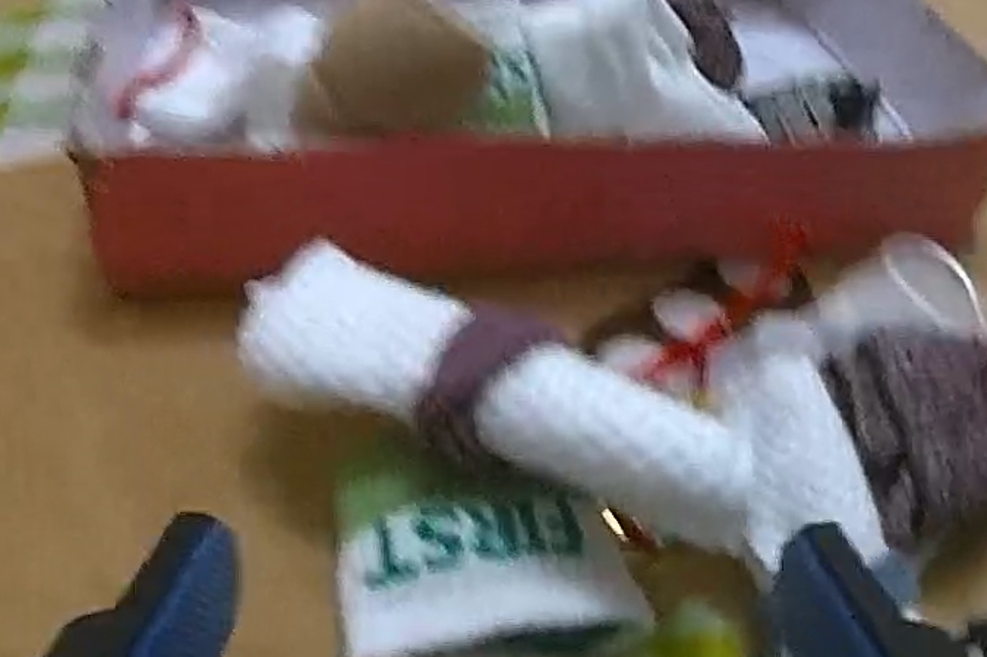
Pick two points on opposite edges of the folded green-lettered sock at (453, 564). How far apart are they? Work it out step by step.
Actual size ≈ 5.4 cm
Endpoints: (334, 581), (617, 542)
Apparent size = √((617 - 334)² + (581 - 542)²) = 286 px
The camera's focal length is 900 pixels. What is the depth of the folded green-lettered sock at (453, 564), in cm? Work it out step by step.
Depth = focal length · actual size / apparent size = 900 · 5.4 / 286 = 17.0 cm
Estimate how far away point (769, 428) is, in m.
0.176
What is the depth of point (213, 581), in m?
0.106
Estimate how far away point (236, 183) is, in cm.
19.9
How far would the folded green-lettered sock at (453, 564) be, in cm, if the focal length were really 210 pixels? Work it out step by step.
Depth = focal length · actual size / apparent size = 210 · 5.4 / 286 = 4.0 cm
